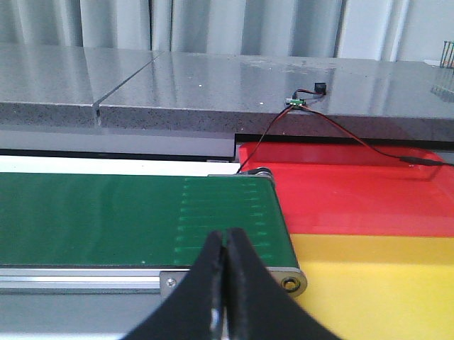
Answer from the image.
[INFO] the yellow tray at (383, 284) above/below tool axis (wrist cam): 0.168m down
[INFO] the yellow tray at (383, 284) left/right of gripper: Right
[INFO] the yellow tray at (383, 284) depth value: 0.352m
